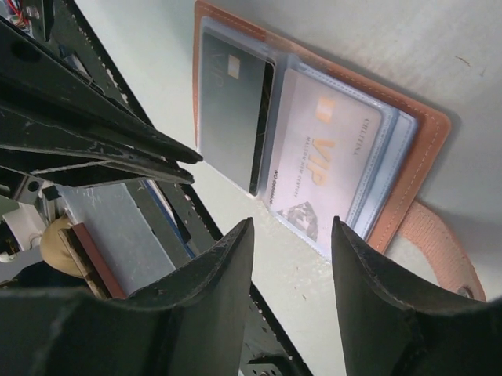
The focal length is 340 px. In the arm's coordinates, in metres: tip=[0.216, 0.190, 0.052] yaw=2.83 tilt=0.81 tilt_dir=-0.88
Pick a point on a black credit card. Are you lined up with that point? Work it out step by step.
Black credit card: pixel (235, 72)
Spot straight below the gripper: (334, 198)
Gap right in the image: about -0.067 m
Gap up in the image: about 0.054 m
Image right, in the arm's axes = (cos(yaw), sin(yaw)) = (cos(2.83), sin(2.83)) = (-0.952, 0.307)
Image up, in the arm's axes = (-sin(yaw), cos(yaw)) = (-0.307, -0.952)
Move = gap right * image right + gap up * image up = -0.067 * (-0.952, 0.307) + 0.054 * (-0.307, -0.952) = (0.047, -0.072) m
Goal = tip + move = (0.216, 0.190) + (0.047, -0.072) = (0.263, 0.118) m
Length of the move = sqrt(0.047^2 + (-0.072)^2) = 0.086 m
Lined up (within 0.02 m)? 0.086 >= 0.02, so no
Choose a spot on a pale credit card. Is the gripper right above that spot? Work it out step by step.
Pale credit card: pixel (328, 124)
Spot straight below the gripper: (334, 198)
Gap right in the image: about -0.006 m
Gap up in the image: about 0.037 m
Image right, in the arm's axes = (cos(yaw), sin(yaw)) = (cos(2.83), sin(2.83)) = (-0.952, 0.307)
Image up, in the arm's axes = (-sin(yaw), cos(yaw)) = (-0.307, -0.952)
Move = gap right * image right + gap up * image up = -0.006 * (-0.952, 0.307) + 0.037 * (-0.307, -0.952) = (-0.006, -0.037) m
Goal = tip + move = (0.216, 0.190) + (-0.006, -0.037) = (0.210, 0.153) m
Length of the move = sqrt((-0.006)^2 + (-0.037)^2) = 0.037 m
Lined up (within 0.02 m)? 0.037 >= 0.02, so no
